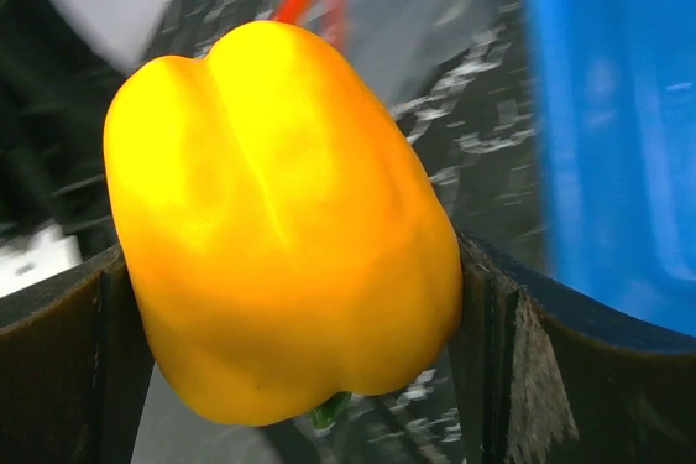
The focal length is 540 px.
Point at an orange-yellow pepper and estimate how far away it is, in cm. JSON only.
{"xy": [282, 241], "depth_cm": 9.7}
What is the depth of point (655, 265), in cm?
32.8
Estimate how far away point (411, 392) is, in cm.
42.0
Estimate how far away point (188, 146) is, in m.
0.098
